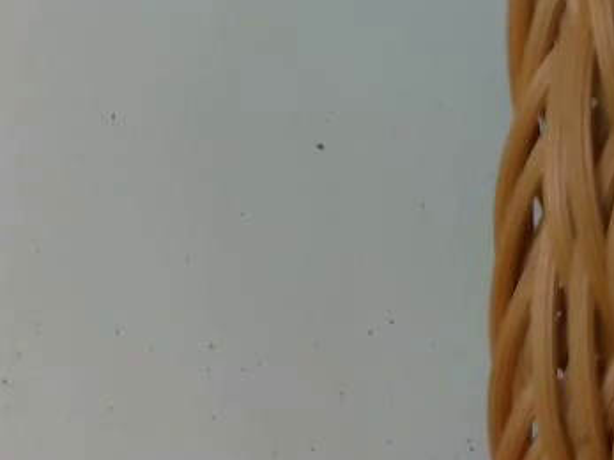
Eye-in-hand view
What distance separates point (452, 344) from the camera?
It's roughly 10.5 in from the lens.
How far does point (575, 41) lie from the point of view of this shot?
Maybe 4.8 in.
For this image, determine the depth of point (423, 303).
The depth is 10.4 in.
